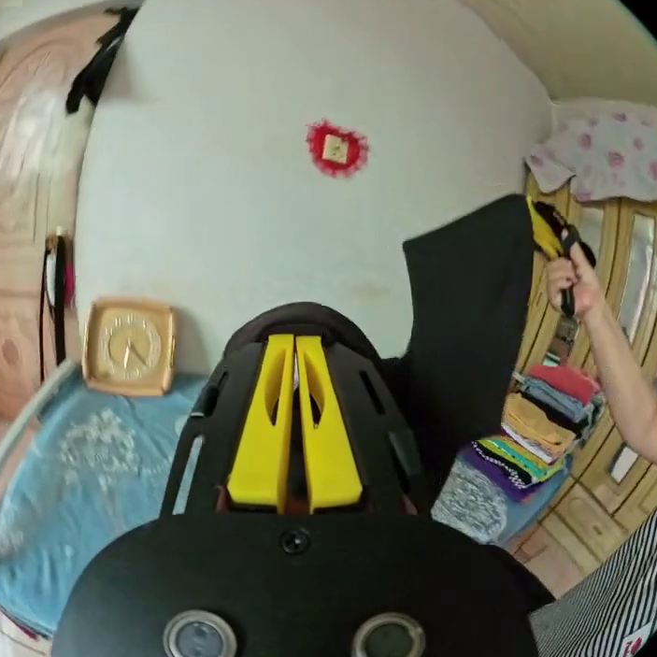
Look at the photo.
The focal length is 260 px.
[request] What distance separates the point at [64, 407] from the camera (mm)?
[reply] I'd say 634 mm.
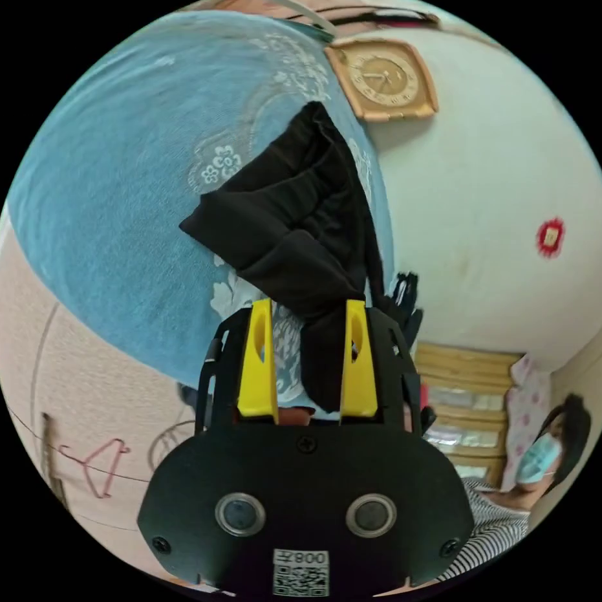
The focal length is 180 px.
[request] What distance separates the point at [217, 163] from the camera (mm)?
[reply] I'd say 152 mm.
